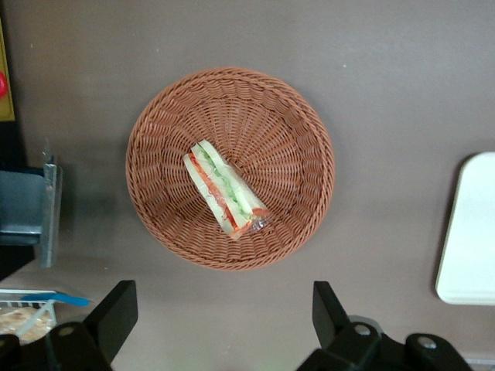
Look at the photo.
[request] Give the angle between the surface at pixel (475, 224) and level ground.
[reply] 0 degrees
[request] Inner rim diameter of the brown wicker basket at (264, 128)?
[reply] 27.3 cm
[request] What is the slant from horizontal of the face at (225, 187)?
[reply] 45 degrees
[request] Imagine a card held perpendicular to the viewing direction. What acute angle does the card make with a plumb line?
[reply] 73 degrees
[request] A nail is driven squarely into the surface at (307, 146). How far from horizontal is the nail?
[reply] 28 degrees
